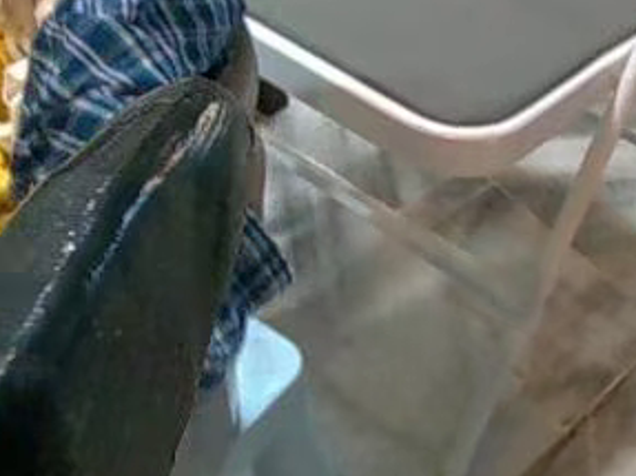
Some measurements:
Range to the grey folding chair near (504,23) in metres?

It's roughly 0.766 m from the lens.

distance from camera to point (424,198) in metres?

It's about 1.195 m away.

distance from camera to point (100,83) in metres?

About 0.351 m from the camera.

